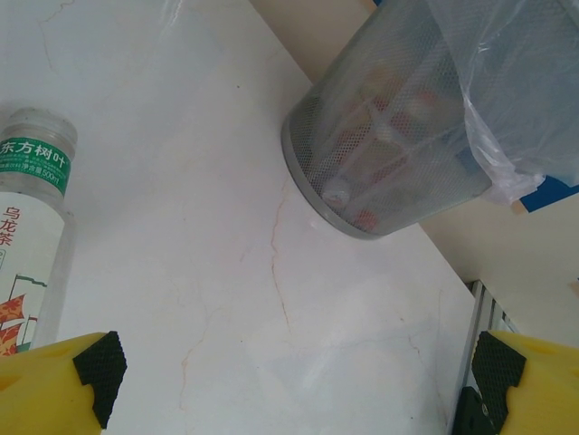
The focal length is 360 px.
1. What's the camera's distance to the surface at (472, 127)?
About 27.9 centimetres.
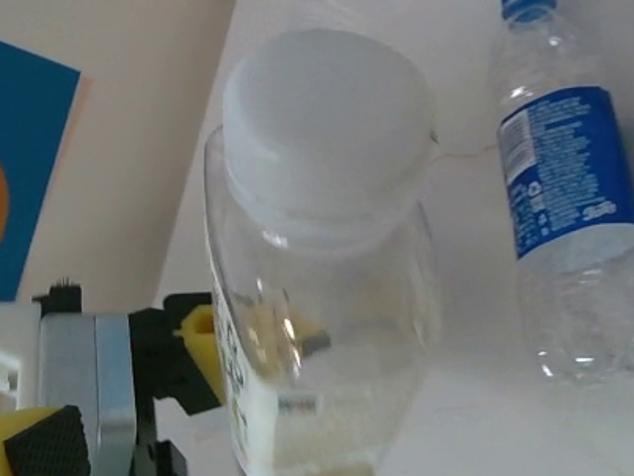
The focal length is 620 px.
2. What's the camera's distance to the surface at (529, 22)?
About 33.7 centimetres.
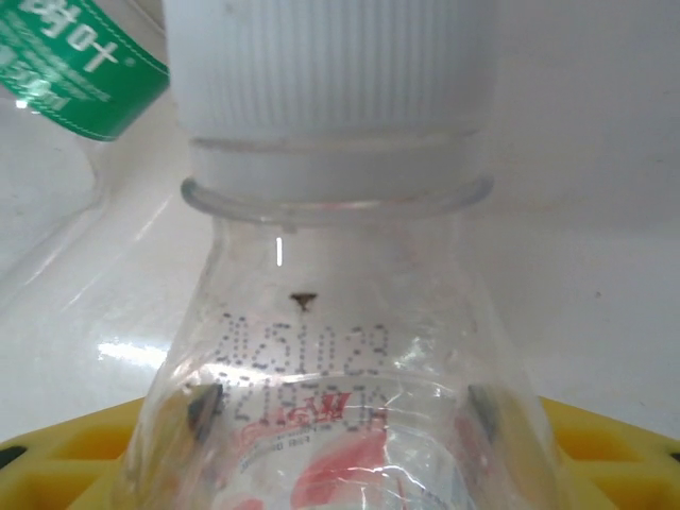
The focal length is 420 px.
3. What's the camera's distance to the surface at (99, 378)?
About 15.9 centimetres.
